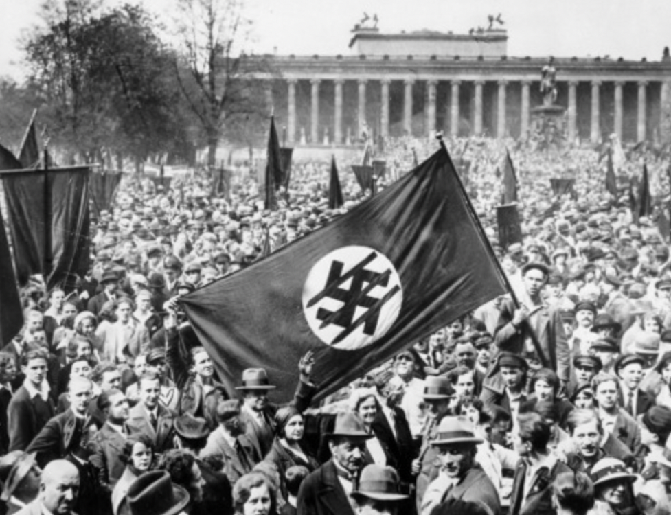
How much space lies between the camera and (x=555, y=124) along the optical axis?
53.2 m

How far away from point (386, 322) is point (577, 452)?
1.53 m

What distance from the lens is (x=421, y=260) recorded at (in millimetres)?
7943

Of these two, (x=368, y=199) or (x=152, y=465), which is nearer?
(x=152, y=465)

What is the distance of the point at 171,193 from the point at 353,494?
27.9m

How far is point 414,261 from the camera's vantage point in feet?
26.0

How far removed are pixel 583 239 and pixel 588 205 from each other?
766 cm

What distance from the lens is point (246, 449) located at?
284 inches

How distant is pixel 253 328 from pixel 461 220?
154 cm

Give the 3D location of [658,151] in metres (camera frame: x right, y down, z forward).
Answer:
(12.18, -3.99, 45.97)

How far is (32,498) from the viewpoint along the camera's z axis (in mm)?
5840

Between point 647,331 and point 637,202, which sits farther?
point 637,202

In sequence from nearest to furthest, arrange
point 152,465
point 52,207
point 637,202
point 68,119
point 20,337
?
point 152,465 → point 20,337 → point 52,207 → point 637,202 → point 68,119

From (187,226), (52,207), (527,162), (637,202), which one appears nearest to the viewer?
(52,207)

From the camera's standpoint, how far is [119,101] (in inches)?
1553

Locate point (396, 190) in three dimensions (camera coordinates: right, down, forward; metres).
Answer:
(0.40, -0.44, 8.00)

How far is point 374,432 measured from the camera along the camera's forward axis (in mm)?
7598

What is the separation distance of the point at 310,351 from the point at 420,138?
65284mm

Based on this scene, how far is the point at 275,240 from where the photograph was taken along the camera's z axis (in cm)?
1758

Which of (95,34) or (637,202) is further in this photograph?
(95,34)

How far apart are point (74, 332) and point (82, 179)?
3.56 m

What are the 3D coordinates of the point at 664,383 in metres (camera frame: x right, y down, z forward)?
(2.46, 0.94, 9.14)

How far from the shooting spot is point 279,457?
7007 mm
